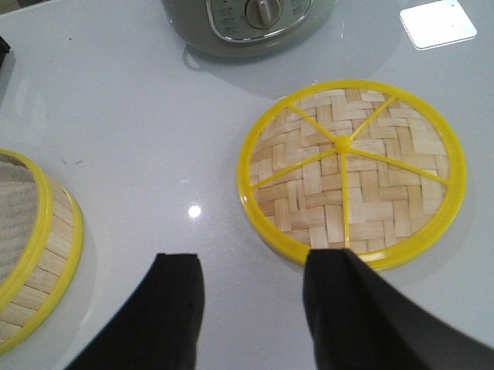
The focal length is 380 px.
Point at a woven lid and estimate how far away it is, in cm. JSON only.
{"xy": [352, 165], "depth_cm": 35.8}
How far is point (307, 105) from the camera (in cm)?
42.4
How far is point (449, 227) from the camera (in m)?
0.35
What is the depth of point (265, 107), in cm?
47.2
